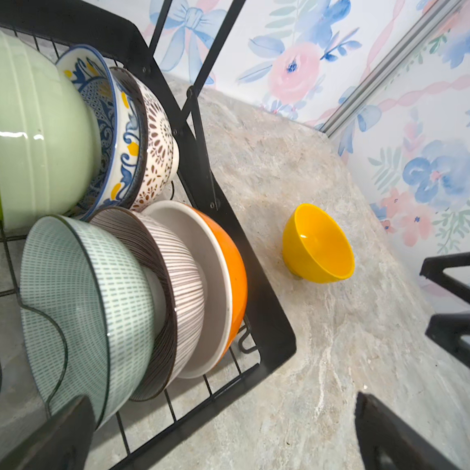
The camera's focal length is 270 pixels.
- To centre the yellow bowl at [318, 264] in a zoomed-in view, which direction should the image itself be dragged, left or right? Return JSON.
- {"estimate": "left"}
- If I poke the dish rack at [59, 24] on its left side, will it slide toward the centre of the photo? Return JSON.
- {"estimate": "yes"}
